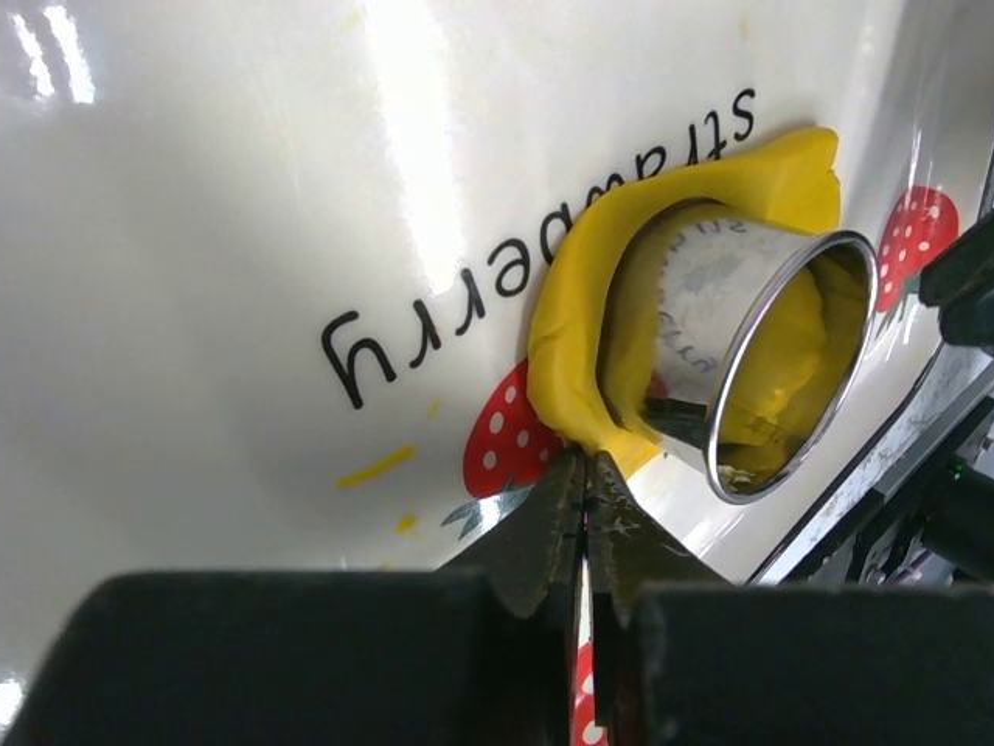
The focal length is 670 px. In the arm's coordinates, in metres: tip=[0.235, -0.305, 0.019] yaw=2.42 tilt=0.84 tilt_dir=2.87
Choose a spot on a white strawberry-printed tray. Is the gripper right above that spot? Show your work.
White strawberry-printed tray: pixel (261, 190)
Spot straight below the gripper: (570, 456)
Error right in the picture ≈ -0.052 m
Error up in the picture ≈ 0.070 m
Picture right, in the arm's axes = (cos(yaw), sin(yaw)) = (cos(2.42), sin(2.42)) = (-0.751, 0.661)
Picture up, in the arm's axes = (-sin(yaw), cos(yaw)) = (-0.661, -0.751)
Move = error right × picture right + error up × picture up = -0.052 × (-0.751, 0.661) + 0.070 × (-0.661, -0.751) = (-0.007, -0.087) m
Goal = tip + move = (0.235, -0.305) + (-0.007, -0.087) = (0.228, -0.392) m
Length of the move = √((-0.007)² + (-0.087)²) = 0.087 m
Lined up (within 0.02 m)? 0.087 ≥ 0.02, so no
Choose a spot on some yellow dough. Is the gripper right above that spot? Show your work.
Yellow dough: pixel (774, 182)
Spot straight below the gripper: (570, 456)
Error right in the picture ≈ 0.057 m
Error up in the picture ≈ 0.054 m
Picture right, in the arm's axes = (cos(yaw), sin(yaw)) = (cos(2.42), sin(2.42)) = (-0.751, 0.661)
Picture up, in the arm's axes = (-sin(yaw), cos(yaw)) = (-0.661, -0.751)
Move = error right × picture right + error up × picture up = 0.057 × (-0.751, 0.661) + 0.054 × (-0.661, -0.751) = (-0.079, -0.003) m
Goal = tip + move = (0.235, -0.305) + (-0.079, -0.003) = (0.156, -0.308) m
Length of the move = √((-0.079)² + (-0.003)²) = 0.079 m
Lined up (within 0.02 m)? 0.079 ≥ 0.02, so no
